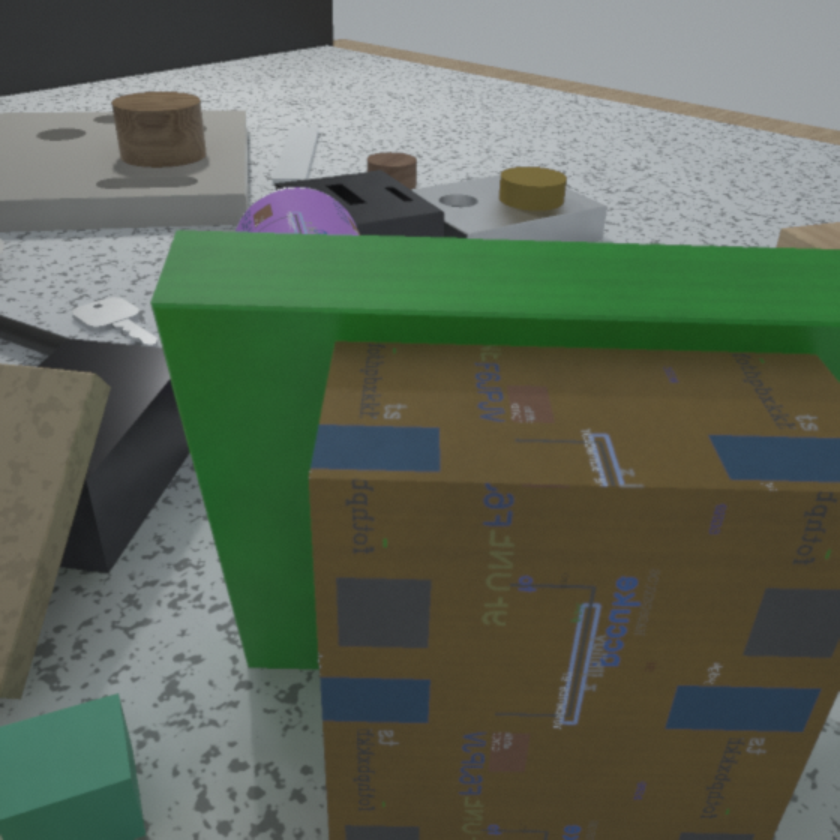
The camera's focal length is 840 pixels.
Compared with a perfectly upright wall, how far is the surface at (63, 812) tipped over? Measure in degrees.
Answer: 0°
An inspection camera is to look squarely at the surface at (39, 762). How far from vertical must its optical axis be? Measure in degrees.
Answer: 0°
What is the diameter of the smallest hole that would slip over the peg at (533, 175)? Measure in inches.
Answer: 1.4 inches
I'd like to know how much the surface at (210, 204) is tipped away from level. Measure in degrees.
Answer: 90°
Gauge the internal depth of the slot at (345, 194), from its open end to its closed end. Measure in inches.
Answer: 0.3 inches
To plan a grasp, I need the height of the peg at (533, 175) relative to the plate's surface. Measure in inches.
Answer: 0.5 inches
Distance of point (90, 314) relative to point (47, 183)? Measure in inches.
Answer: 5.5 inches
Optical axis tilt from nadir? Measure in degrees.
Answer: 57°
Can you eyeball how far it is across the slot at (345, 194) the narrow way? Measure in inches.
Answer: 0.4 inches
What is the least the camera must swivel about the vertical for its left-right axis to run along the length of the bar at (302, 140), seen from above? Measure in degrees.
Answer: 88°
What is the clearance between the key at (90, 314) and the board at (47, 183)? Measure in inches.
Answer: 3.7 inches
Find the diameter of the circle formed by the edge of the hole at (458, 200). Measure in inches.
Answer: 0.8 inches
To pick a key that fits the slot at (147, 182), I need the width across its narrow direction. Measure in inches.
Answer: 0.7 inches
